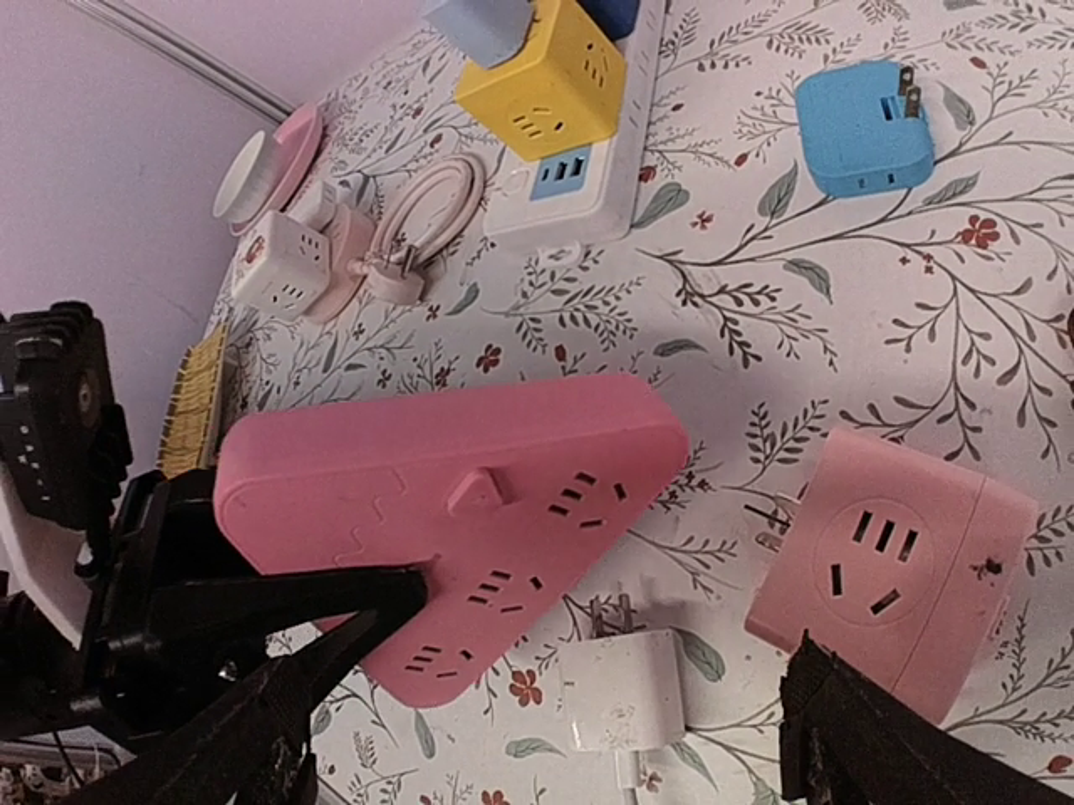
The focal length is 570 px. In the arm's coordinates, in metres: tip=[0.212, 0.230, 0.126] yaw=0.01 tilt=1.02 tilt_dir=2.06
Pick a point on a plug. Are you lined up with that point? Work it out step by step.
Plug: at (621, 678)
Where the gripper would land if lowered vertically: (749, 652)
Gap right in the picture ≈ -0.036 m
Gap up in the picture ≈ -0.005 m
Picture right, in the arm's axes = (cos(yaw), sin(yaw)) = (cos(0.01), sin(0.01)) = (1.000, 0.010)
Picture up, in the arm's axes = (-sin(yaw), cos(yaw)) = (-0.010, 1.000)
Move = gap right × picture right + gap up × picture up = -0.036 × (1.000, 0.010) + (-0.005) × (-0.010, 1.000) = (-0.036, -0.005) m
New position = tip + move = (0.212, 0.230) + (-0.036, -0.005) = (0.176, 0.225) m
Length of the move = √((-0.036)² + (-0.005)²) = 0.036 m
Lined up (within 0.02 m)? 0.036 ≥ 0.02, so no
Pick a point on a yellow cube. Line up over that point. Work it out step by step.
Yellow cube: at (549, 101)
Where the gripper would land if lowered vertically: (749, 652)
Gap right in the picture ≈ -0.028 m
Gap up in the picture ≈ 0.233 m
Picture right, in the arm's axes = (cos(yaw), sin(yaw)) = (cos(0.01), sin(0.01)) = (1.000, 0.010)
Picture up, in the arm's axes = (-sin(yaw), cos(yaw)) = (-0.010, 1.000)
Move = gap right × picture right + gap up × picture up = -0.028 × (1.000, 0.010) + 0.233 × (-0.010, 1.000) = (-0.030, 0.233) m
New position = tip + move = (0.212, 0.230) + (-0.030, 0.233) = (0.182, 0.463) m
Length of the move = √((-0.030)² + 0.233²) = 0.235 m
Lined up already (within 0.02 m)? 0.235 ≥ 0.02, so no
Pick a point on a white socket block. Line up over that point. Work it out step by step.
White socket block: at (281, 275)
Where the gripper would land if lowered vertically: (749, 652)
Gap right in the picture ≈ -0.262 m
Gap up in the picture ≈ 0.245 m
Picture right, in the arm's axes = (cos(yaw), sin(yaw)) = (cos(0.01), sin(0.01)) = (1.000, 0.010)
Picture up, in the arm's axes = (-sin(yaw), cos(yaw)) = (-0.010, 1.000)
Move = gap right × picture right + gap up × picture up = -0.262 × (1.000, 0.010) + 0.245 × (-0.010, 1.000) = (-0.264, 0.242) m
New position = tip + move = (0.212, 0.230) + (-0.264, 0.242) = (-0.052, 0.472) m
Length of the move = √((-0.264)² + 0.242²) = 0.358 m
Lined up already (within 0.02 m)? 0.358 ≥ 0.02, so no
